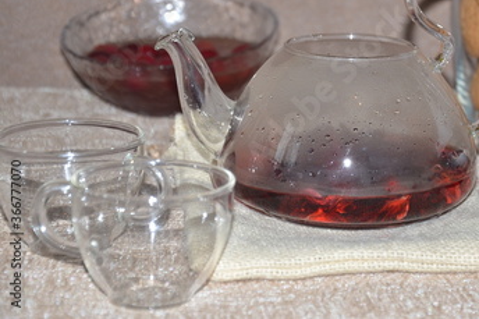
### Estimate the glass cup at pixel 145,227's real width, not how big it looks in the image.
Around 3.7 inches, I'd say.

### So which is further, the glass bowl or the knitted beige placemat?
The glass bowl, it's more distant.

